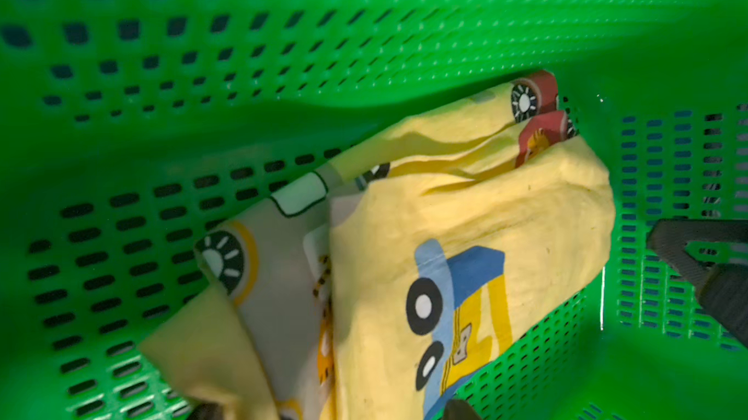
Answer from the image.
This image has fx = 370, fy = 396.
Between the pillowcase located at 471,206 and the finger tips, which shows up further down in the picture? the finger tips
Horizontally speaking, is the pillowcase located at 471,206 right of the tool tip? yes
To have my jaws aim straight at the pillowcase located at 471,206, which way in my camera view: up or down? up
